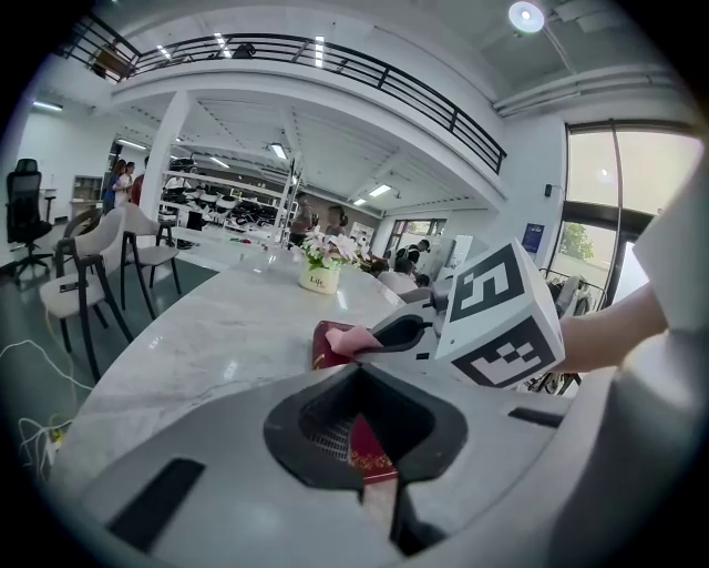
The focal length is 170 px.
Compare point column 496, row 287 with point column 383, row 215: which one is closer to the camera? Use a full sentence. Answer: For point column 496, row 287 versus point column 383, row 215, closer to the camera is point column 496, row 287.
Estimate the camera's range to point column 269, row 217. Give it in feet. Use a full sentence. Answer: The picture puts point column 269, row 217 at a depth of 6.4 feet.
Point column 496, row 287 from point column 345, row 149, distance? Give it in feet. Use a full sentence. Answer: Taking depth into account, point column 496, row 287 and point column 345, row 149 are 12.9 feet apart.
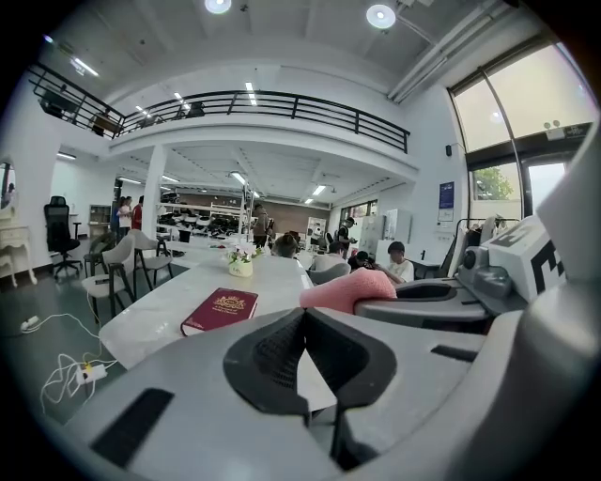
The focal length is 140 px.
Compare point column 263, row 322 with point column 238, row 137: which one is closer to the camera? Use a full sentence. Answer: For point column 263, row 322 versus point column 238, row 137, closer to the camera is point column 263, row 322.
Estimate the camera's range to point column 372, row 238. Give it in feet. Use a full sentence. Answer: The picture puts point column 372, row 238 at a depth of 10.7 feet.
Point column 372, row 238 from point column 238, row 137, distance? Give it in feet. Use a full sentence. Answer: Taking depth into account, point column 372, row 238 and point column 238, row 137 are 11.6 feet apart.
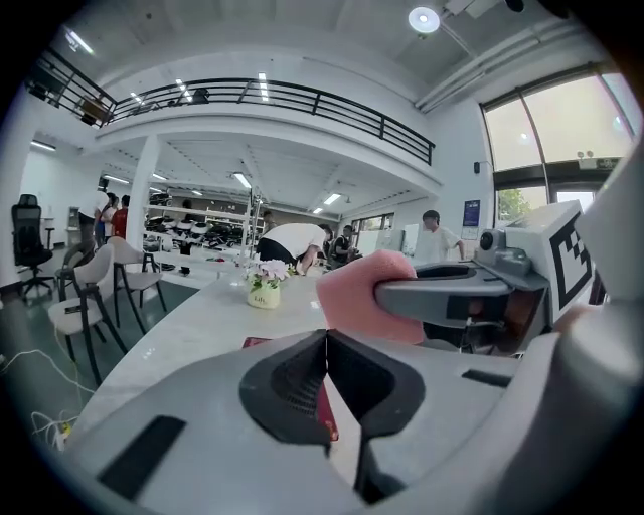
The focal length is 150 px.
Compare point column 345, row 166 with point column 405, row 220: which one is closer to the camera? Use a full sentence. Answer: For point column 345, row 166 versus point column 405, row 220, closer to the camera is point column 345, row 166.
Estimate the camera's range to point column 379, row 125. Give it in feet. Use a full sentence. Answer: The picture puts point column 379, row 125 at a depth of 7.6 feet.
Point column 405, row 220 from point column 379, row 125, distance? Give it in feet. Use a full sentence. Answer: Taking depth into account, point column 405, row 220 and point column 379, row 125 are 7.4 feet apart.
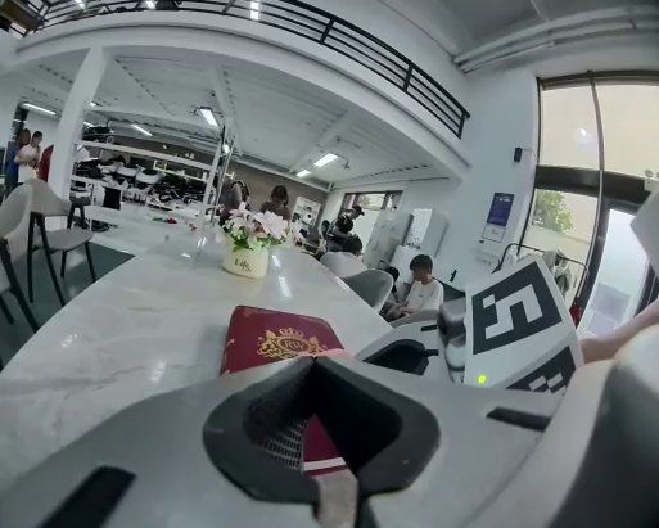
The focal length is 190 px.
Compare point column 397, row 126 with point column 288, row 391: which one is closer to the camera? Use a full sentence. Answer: For point column 397, row 126 versus point column 288, row 391, closer to the camera is point column 288, row 391.
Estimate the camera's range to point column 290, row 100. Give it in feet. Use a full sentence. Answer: The picture puts point column 290, row 100 at a depth of 8.1 feet.
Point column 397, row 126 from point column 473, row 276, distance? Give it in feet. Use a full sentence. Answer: Taking depth into account, point column 397, row 126 and point column 473, row 276 are 7.3 feet apart.
